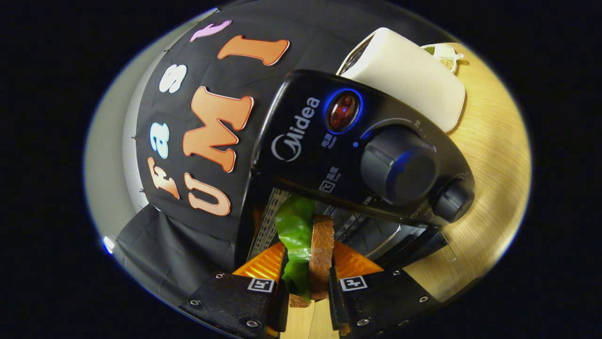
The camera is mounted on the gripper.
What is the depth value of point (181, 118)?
Around 45.7 cm
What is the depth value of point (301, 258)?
Around 10.0 cm
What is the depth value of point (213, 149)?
Around 53.4 cm
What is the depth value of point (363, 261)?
Around 8.9 cm
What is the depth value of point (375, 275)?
Around 6.3 cm
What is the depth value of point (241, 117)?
Around 47.2 cm
